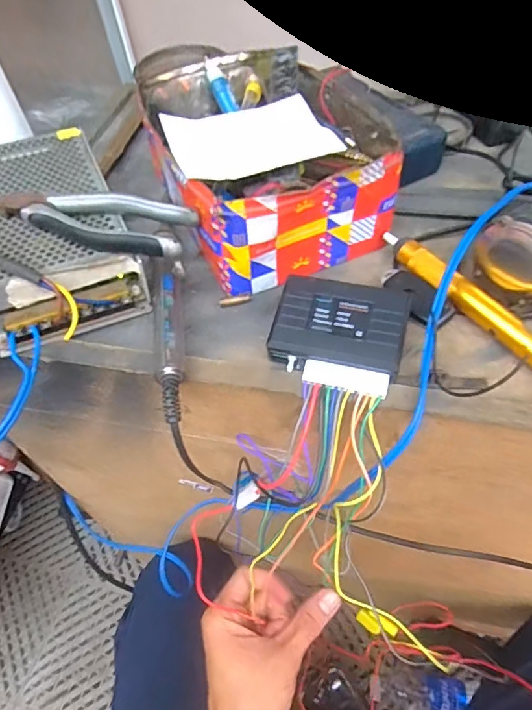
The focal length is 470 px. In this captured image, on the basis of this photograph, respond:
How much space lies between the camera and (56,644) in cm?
81.9

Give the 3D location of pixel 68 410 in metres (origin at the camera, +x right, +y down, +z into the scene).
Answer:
(-0.168, 0.047, 0.400)

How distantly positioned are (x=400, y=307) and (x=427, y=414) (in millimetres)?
70

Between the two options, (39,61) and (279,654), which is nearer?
(279,654)

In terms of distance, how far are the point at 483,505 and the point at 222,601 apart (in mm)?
232

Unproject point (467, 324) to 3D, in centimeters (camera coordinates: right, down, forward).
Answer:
(14.4, -2.2, 33.6)

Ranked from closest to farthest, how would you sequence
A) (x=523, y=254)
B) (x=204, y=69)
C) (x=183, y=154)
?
1. (x=523, y=254)
2. (x=183, y=154)
3. (x=204, y=69)

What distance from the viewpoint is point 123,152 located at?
0.512 m

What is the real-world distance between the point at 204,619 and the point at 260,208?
335 millimetres

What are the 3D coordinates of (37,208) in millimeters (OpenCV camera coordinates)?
(-163, -104, 336)

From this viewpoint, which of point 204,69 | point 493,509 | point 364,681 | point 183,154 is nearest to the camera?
point 183,154

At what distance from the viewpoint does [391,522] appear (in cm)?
45.8

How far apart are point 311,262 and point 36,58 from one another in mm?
672

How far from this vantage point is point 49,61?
763 mm

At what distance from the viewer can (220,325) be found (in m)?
0.353

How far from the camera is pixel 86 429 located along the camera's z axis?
0.421 metres

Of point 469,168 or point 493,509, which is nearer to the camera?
point 493,509

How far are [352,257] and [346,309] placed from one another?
0.312 ft

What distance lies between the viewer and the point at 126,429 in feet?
1.328

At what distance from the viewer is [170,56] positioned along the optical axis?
526 mm

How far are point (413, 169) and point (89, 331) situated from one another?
1.055 feet

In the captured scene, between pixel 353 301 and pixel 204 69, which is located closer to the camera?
pixel 353 301

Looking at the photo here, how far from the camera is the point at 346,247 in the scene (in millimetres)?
377
